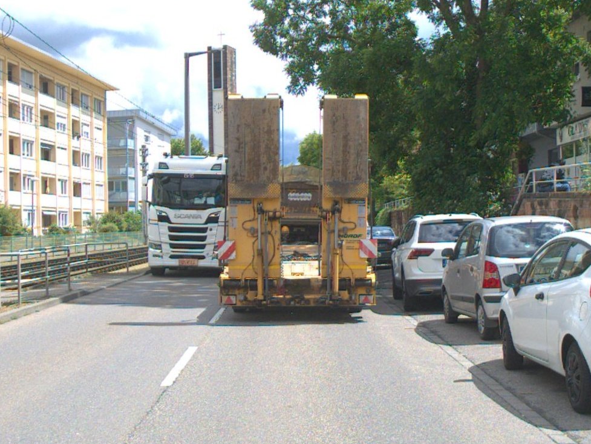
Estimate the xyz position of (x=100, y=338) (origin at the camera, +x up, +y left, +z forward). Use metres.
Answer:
(-1.53, 2.70, 13.58)

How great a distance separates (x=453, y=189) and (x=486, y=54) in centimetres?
350

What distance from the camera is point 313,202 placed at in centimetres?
2645

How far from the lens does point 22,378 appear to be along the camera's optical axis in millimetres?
9983

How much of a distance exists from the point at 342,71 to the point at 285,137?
39.4ft

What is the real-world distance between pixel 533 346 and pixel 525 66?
16036 millimetres

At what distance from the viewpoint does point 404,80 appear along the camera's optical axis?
89.4 ft

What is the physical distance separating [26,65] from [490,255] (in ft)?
228

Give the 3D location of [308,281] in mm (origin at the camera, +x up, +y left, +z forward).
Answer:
(-905, -201, 15533)

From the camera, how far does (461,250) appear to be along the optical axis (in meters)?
15.0

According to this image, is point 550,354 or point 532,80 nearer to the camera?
point 550,354

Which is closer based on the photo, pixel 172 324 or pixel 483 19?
pixel 172 324

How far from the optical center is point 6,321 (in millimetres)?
15096

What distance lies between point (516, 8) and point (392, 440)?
65.2 ft

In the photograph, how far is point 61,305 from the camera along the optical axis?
18931mm

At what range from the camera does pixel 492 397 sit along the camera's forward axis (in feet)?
29.3

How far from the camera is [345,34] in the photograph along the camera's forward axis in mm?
30647

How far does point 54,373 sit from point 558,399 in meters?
5.16

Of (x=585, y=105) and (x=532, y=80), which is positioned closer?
(x=532, y=80)

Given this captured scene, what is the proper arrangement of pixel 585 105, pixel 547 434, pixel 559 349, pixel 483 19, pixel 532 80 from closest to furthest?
1. pixel 547 434
2. pixel 559 349
3. pixel 532 80
4. pixel 483 19
5. pixel 585 105

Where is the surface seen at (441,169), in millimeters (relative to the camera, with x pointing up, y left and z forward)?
(1342, -3905, 25977)

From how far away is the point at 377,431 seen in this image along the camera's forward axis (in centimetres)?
751

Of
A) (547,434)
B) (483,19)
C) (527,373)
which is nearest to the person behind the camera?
(547,434)
